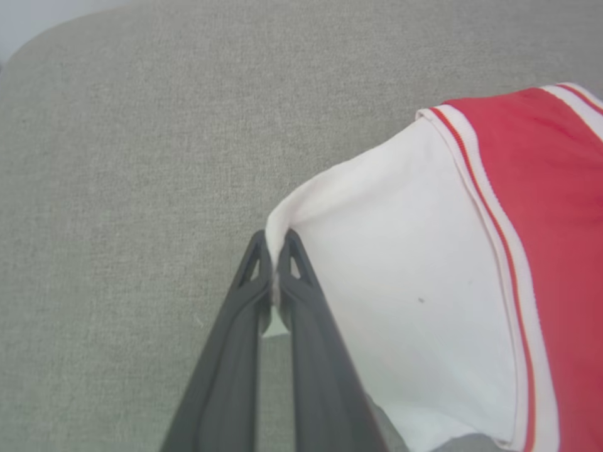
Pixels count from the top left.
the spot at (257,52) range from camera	0.23 m
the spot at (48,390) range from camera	0.16 m
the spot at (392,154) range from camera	0.17 m
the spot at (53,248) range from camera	0.19 m
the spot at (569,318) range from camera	0.15 m
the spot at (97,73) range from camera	0.23 m
